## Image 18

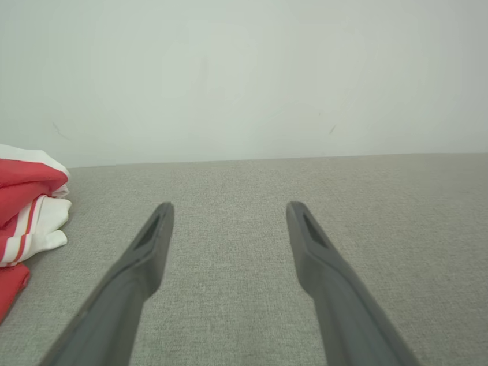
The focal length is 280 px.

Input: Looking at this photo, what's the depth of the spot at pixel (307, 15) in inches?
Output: 21.4 inches
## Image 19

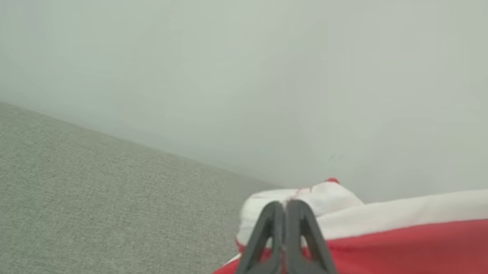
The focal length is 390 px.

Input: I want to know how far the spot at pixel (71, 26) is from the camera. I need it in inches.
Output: 19.7 inches
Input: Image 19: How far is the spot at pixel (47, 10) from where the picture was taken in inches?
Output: 19.3 inches
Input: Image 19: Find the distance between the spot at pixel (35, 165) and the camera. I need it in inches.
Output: 11.6 inches
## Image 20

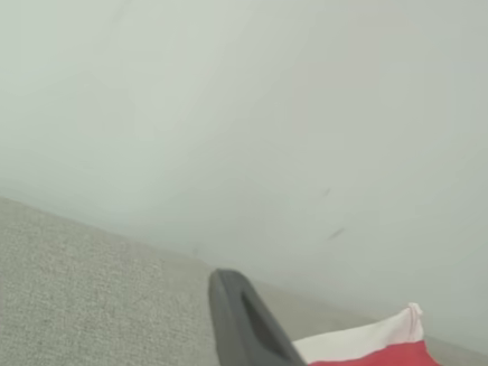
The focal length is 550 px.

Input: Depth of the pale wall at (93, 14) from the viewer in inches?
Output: 18.2 inches
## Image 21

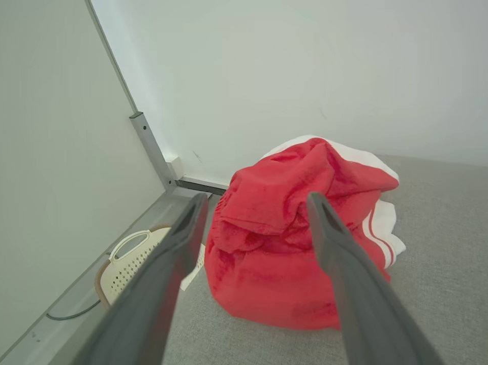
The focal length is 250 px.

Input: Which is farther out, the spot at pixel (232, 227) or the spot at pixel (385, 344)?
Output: The spot at pixel (232, 227)
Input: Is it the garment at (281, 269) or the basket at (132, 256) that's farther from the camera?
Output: The basket
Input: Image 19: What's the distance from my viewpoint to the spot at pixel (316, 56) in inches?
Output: 20.7 inches
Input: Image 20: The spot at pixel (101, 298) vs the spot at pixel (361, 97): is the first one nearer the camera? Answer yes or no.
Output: Yes
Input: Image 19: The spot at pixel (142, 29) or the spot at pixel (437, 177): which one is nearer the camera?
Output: The spot at pixel (142, 29)
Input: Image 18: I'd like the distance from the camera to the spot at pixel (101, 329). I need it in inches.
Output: 2.2 inches
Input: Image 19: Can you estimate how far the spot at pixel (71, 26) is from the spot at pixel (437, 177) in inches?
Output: 22.2 inches
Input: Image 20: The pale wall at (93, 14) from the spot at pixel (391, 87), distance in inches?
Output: 10.4 inches
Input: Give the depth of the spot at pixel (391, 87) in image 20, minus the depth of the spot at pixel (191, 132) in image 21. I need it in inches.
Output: -12.9 inches
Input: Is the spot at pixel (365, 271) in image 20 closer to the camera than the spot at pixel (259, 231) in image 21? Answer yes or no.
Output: No
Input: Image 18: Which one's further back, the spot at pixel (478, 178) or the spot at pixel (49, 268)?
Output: The spot at pixel (478, 178)
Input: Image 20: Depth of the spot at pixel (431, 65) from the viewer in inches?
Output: 21.0 inches
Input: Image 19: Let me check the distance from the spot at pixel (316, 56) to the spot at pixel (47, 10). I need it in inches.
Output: 12.8 inches
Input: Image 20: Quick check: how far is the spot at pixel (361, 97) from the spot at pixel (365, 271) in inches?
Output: 7.1 inches
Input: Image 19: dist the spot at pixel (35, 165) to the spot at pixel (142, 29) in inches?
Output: 10.2 inches
